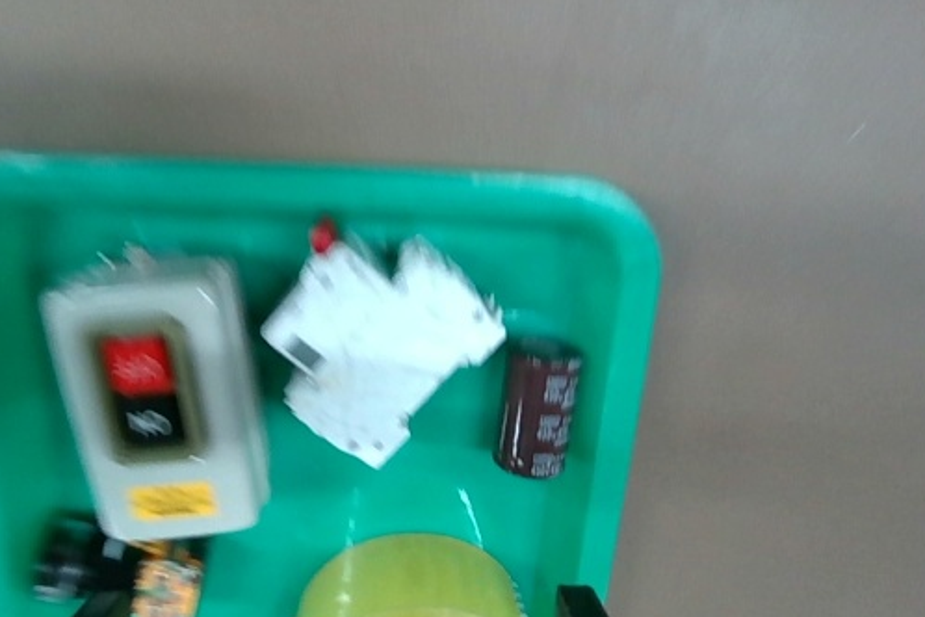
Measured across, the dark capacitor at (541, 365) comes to three centimetres.
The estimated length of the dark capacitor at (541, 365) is six centimetres.
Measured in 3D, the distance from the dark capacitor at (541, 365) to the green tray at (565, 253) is five centimetres.
